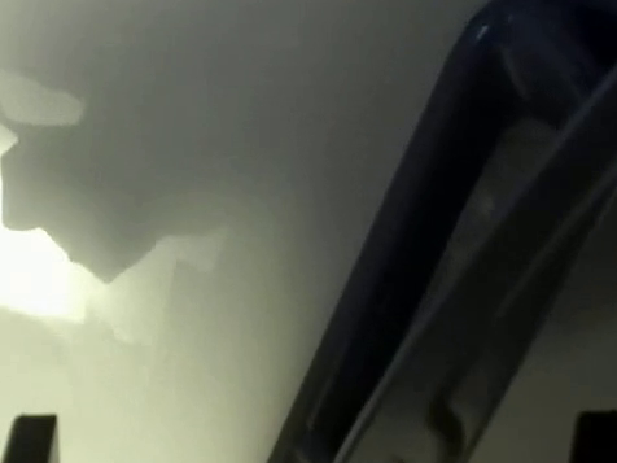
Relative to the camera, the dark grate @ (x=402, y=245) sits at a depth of 8.9 in.
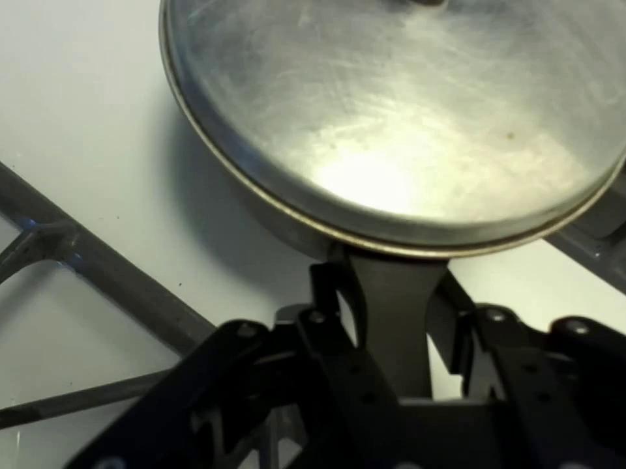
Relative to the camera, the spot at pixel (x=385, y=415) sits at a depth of 3.3 in.
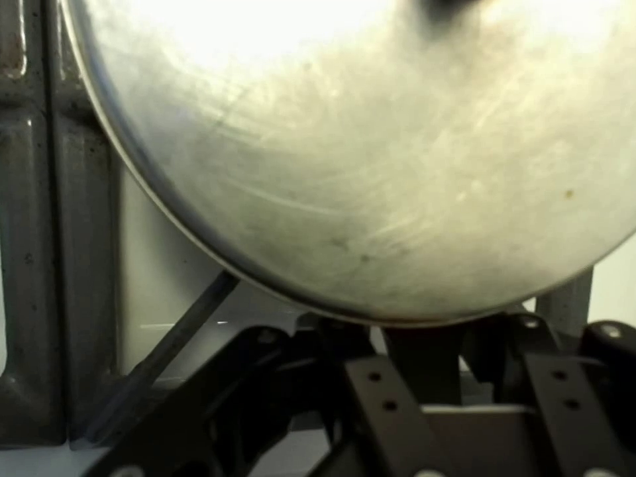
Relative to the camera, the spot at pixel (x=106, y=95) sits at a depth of 3.6 in.
